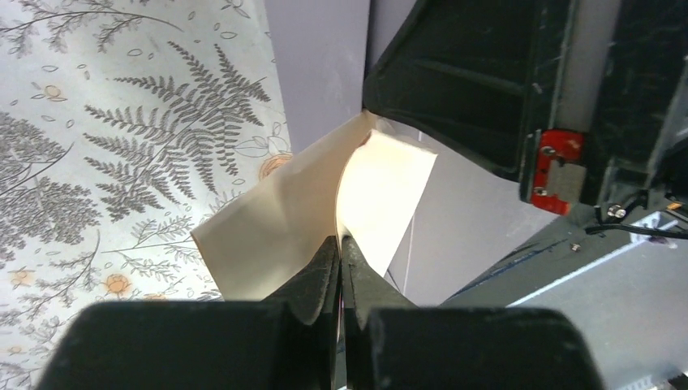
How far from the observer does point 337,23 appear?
139 millimetres

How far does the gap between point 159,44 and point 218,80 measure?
40mm

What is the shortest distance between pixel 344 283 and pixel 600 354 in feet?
1.975

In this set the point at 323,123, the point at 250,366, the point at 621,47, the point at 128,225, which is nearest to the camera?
the point at 250,366

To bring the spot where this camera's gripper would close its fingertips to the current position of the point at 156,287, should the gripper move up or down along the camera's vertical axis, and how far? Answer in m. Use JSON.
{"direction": "down", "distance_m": 0.060}

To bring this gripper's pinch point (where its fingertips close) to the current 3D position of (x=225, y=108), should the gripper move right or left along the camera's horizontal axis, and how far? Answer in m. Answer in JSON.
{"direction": "left", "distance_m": 0.083}

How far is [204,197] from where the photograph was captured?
27.6 cm

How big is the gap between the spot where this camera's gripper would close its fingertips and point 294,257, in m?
0.021

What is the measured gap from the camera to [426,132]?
0.122 m

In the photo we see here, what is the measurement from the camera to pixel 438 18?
0.103 m

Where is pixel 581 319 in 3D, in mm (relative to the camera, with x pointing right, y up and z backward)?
(313, -160, -458)

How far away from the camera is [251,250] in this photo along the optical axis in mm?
148

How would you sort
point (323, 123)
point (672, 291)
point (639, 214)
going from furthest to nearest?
point (672, 291) → point (639, 214) → point (323, 123)

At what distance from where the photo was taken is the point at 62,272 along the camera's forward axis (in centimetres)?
28.3

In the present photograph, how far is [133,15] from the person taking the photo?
0.211 metres

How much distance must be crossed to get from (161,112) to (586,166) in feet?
0.825

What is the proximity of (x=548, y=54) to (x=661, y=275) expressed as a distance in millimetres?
546

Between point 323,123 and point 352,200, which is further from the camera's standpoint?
point 323,123

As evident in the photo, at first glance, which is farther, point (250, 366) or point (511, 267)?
point (511, 267)

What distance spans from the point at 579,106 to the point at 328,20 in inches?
4.24

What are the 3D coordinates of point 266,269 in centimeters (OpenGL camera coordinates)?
(-3.4, -3.0, -15.1)

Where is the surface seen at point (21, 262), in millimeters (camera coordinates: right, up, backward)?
(-256, -50, -272)

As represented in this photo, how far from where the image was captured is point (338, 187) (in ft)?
0.453

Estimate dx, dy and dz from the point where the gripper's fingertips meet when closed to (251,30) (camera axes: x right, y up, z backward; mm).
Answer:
(-60, 129, -78)

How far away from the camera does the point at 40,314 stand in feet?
0.980

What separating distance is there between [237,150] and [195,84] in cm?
5.3

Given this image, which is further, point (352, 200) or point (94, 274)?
point (94, 274)
